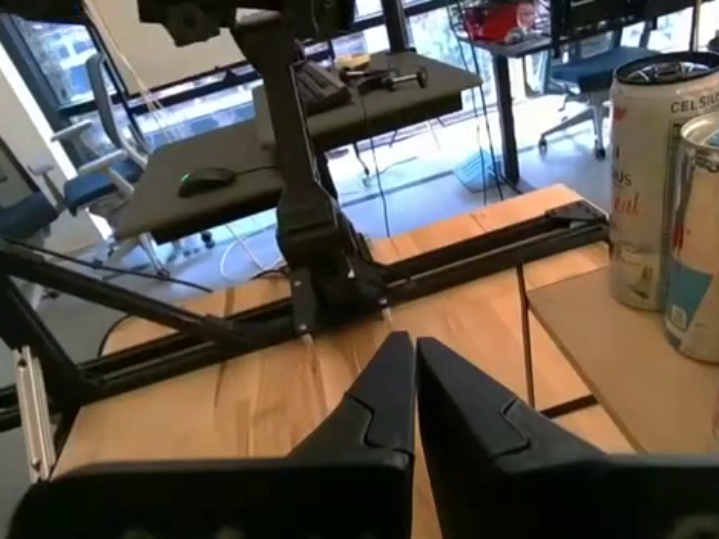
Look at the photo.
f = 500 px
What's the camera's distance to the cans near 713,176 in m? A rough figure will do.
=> 0.2 m.
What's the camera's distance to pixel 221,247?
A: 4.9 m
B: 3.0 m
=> B: 3.0 m
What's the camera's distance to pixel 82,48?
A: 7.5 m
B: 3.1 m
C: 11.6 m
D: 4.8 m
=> B: 3.1 m
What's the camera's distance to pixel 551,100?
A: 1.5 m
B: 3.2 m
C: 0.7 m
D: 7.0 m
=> B: 3.2 m
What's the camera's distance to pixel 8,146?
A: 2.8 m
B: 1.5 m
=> A: 2.8 m
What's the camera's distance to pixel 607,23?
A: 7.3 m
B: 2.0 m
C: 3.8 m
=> B: 2.0 m
